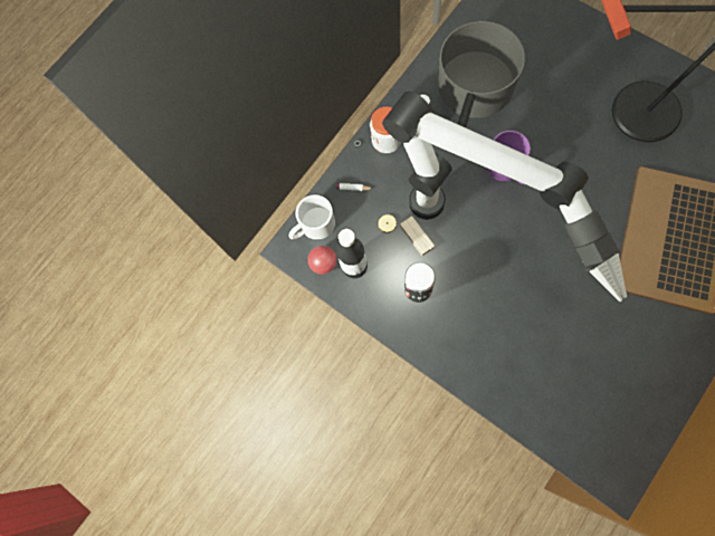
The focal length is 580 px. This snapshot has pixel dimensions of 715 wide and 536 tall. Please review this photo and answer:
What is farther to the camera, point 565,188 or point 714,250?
point 714,250

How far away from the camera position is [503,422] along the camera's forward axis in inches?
50.01

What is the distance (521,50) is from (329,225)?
0.624m

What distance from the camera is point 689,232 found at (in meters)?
1.338

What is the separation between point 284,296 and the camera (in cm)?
211.7

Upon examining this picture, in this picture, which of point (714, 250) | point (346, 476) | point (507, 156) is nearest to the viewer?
point (507, 156)

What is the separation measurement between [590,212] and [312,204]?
0.631 meters

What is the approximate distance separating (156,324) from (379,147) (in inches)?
45.85

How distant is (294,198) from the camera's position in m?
2.215

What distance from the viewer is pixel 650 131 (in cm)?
140.4

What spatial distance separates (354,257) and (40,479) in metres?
1.543

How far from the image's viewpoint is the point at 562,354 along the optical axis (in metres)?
1.299

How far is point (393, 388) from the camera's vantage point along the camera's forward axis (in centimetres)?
200.4

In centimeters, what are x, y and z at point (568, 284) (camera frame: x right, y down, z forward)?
(48.9, 3.8, 133.9)

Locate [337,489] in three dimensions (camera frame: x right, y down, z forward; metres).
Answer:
(-0.065, 0.742, 1.930)

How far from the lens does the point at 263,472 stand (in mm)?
1962

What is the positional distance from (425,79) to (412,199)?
1.150 feet

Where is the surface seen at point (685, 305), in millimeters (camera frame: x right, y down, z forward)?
(736, 84, 1296)

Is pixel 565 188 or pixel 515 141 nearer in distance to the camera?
pixel 565 188

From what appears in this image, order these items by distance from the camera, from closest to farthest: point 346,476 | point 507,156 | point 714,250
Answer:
1. point 507,156
2. point 714,250
3. point 346,476

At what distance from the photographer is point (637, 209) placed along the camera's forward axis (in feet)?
4.467

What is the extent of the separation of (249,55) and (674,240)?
112.7cm
